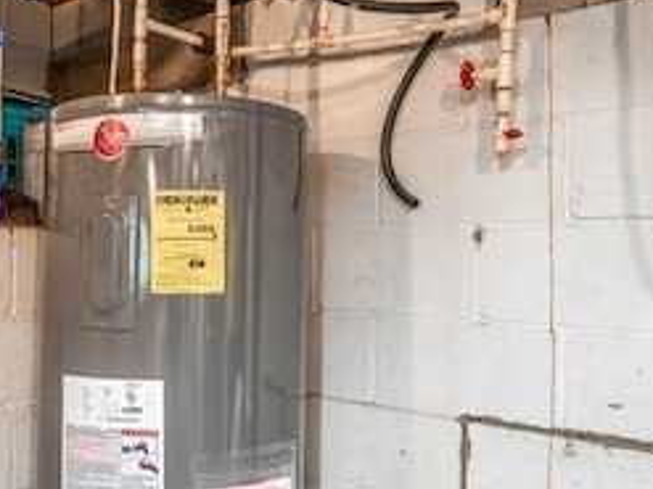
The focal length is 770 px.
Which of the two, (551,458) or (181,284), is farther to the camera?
(551,458)

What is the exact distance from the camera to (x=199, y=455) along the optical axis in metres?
1.38

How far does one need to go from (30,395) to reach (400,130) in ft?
3.40

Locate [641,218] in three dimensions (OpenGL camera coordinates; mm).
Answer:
(543, 44, -1544)

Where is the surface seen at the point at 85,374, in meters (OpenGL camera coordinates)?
(-0.45, -0.24, -1.38)

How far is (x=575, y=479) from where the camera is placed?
5.20 feet

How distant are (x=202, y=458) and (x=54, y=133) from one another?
0.68 meters

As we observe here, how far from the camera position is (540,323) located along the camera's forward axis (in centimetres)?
163

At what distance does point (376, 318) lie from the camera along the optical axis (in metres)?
1.82

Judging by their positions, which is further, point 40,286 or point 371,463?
point 371,463

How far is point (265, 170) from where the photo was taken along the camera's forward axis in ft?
4.82

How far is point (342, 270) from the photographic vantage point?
187 cm

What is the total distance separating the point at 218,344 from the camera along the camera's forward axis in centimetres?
140

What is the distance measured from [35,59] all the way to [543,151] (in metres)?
1.74

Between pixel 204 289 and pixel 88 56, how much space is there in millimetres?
1423

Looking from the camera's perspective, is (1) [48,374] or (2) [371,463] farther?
(2) [371,463]

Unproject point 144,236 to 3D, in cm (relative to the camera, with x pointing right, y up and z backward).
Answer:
(-33, 1, -136)

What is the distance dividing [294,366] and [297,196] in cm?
34

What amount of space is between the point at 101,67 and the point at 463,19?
1.24m

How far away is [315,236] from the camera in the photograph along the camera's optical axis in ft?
6.26

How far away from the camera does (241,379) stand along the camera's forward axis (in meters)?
1.43
